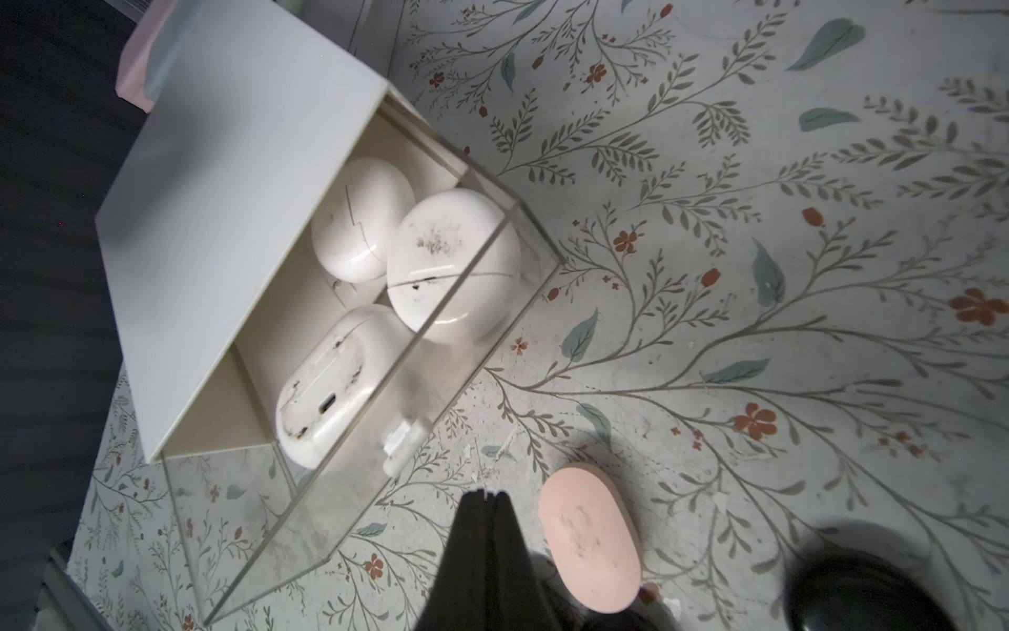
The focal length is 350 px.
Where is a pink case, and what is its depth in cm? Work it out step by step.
Pixel: (590, 535)
Endpoints: (551, 555), (633, 523)
Size in the image = sqrt((633 - 551)^2 + (555 - 523)^2) = 88 px
Actual size: about 4.3 cm
Distance = focal length * actual size / size in the image = 350 * 4.3 / 88 = 17.1 cm
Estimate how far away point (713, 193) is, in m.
0.195
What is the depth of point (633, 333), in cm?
20.0
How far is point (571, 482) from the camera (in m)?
0.177
